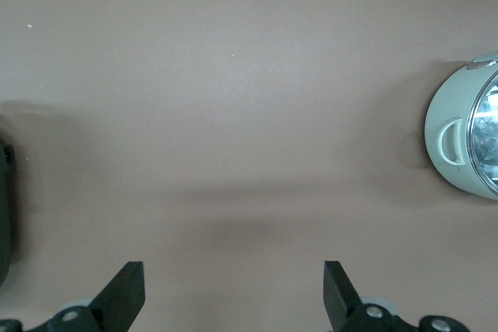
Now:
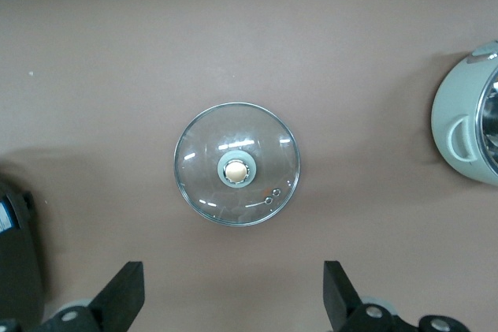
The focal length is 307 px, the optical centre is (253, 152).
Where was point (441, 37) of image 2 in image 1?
[444, 43]
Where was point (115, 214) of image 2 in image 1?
[96, 180]
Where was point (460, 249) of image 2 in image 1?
[439, 259]
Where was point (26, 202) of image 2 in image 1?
[6, 155]
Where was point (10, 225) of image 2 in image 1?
out of view
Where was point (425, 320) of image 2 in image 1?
on the gripper
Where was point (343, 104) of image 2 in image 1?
[339, 97]
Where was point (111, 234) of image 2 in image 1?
[89, 200]
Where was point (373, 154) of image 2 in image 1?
[363, 151]
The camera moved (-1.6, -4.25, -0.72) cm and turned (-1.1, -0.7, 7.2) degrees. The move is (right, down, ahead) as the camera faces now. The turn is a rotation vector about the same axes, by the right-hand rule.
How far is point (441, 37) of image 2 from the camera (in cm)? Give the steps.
Same point in image 1: (444, 43)
Lens distortion: small
With the camera's turn undone = (444, 43) rotated by (1.1, 0.7, -7.2) degrees = (435, 12)
Parallax in y = 12 - 37 = -25 px
Pixels from centre = 12 - 152 = -140 px
Depth = (focal length · move down - pixels from centre · move ahead) / parallax = (307 · (-4.25) - (-140) · (-0.72)) / (-25) = (-1304.75 - 100.8) / (-25) = -1405.55 / (-25) = 56.2 cm
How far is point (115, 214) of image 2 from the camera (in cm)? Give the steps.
Same point in image 1: (96, 180)
Lens distortion: small
With the camera's turn undone = (96, 180) rotated by (1.1, 0.7, -7.2) degrees = (105, 193)
Parallax in y = 193 - 214 = -21 px
Pixels from centre = 193 - 152 = 41 px
Depth = (focal length · move down - pixels from centre · move ahead) / parallax = (307 · (-4.25) - 41 · (-0.72)) / (-21) = (-1304.75 - (-29.52)) / (-21) = -1275.23 / (-21) = 60.7 cm
